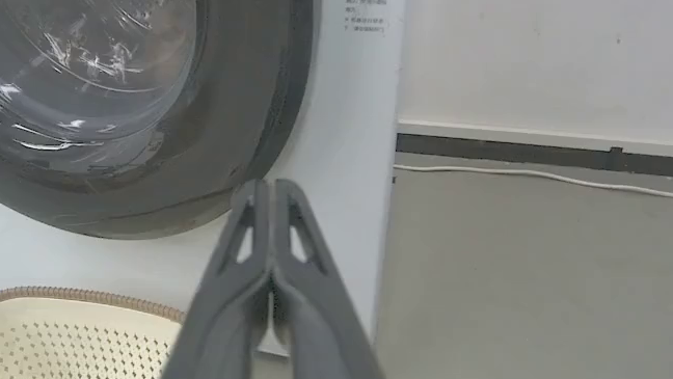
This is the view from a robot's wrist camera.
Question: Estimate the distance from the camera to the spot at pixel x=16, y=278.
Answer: approx. 65 cm

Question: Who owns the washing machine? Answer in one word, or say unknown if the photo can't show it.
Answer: Unknown

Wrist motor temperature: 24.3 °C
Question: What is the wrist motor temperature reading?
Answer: 24.3 °C

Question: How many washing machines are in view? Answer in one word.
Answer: One

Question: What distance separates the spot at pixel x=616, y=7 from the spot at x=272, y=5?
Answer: approx. 74 cm

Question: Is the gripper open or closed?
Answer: The gripper is closed.

